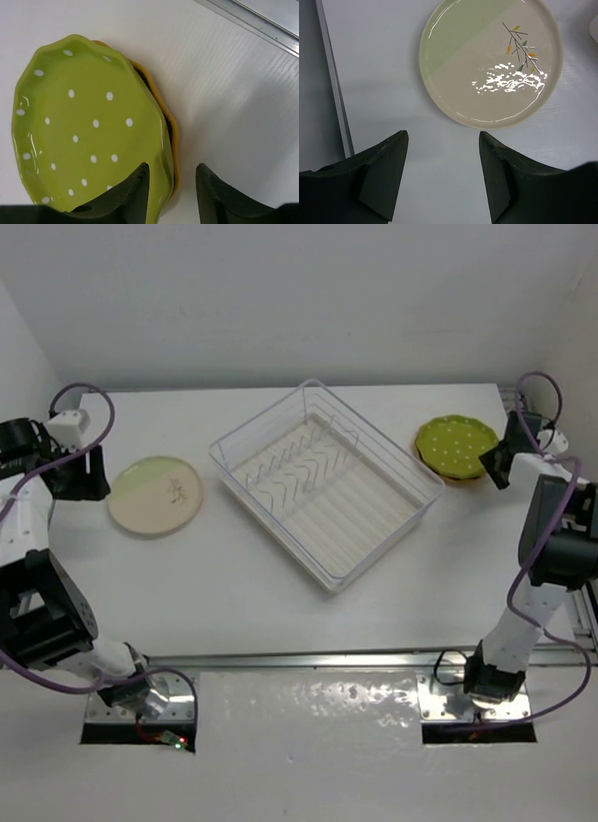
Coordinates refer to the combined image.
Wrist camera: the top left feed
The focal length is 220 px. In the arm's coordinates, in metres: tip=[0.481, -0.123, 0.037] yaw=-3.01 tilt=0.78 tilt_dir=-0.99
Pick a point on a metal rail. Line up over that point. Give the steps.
Metal rail: pixel (283, 33)
Spot straight below the gripper: (192, 153)
Gap right in the picture ~ 0.066 m
Gap up in the picture ~ 0.093 m
Picture right, in the arm's axes = (cos(yaw), sin(yaw)) = (cos(-3.01), sin(-3.01)) = (-0.991, -0.131)
Picture up, in the arm's axes = (-sin(yaw), cos(yaw)) = (0.131, -0.991)
Move = gap right * picture right + gap up * picture up = 0.066 * (-0.991, -0.131) + 0.093 * (0.131, -0.991) = (-0.053, -0.101) m
Target = tip + move = (0.481, -0.123) + (-0.053, -0.101) = (0.428, -0.224) m
Distance to move = sqrt((-0.053)**2 + (-0.101)**2) = 0.114 m
Lined up before moving (within 0.02 m)? 0.114 >= 0.02, so no
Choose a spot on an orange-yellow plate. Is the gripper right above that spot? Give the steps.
Orange-yellow plate: pixel (173, 145)
Spot straight below the gripper: (192, 153)
Gap right in the picture ~ -0.012 m
Gap up in the picture ~ 0.010 m
Picture right, in the arm's axes = (cos(yaw), sin(yaw)) = (cos(-3.01), sin(-3.01)) = (-0.991, -0.131)
Picture up, in the arm's axes = (-sin(yaw), cos(yaw)) = (0.131, -0.991)
Move = gap right * picture right + gap up * picture up = -0.012 * (-0.991, -0.131) + 0.010 * (0.131, -0.991) = (0.013, -0.008) m
Target = tip + move = (0.481, -0.123) + (0.013, -0.008) = (0.494, -0.131) m
Distance to move = sqrt(0.013**2 + (-0.008)**2) = 0.015 m
Lined up (within 0.02 m)? 0.015 < 0.02, so yes
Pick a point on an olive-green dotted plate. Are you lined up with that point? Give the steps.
Olive-green dotted plate: pixel (89, 127)
Spot straight below the gripper: (192, 153)
Gap right in the picture ~ -0.086 m
Gap up in the picture ~ 0.022 m
Picture right, in the arm's axes = (cos(yaw), sin(yaw)) = (cos(-3.01), sin(-3.01)) = (-0.991, -0.131)
Picture up, in the arm's axes = (-sin(yaw), cos(yaw)) = (0.131, -0.991)
Move = gap right * picture right + gap up * picture up = -0.086 * (-0.991, -0.131) + 0.022 * (0.131, -0.991) = (0.088, -0.011) m
Target = tip + move = (0.481, -0.123) + (0.088, -0.011) = (0.569, -0.134) m
Distance to move = sqrt(0.088**2 + (-0.011)**2) = 0.089 m
Lined up (within 0.02 m)? 0.089 >= 0.02, so no
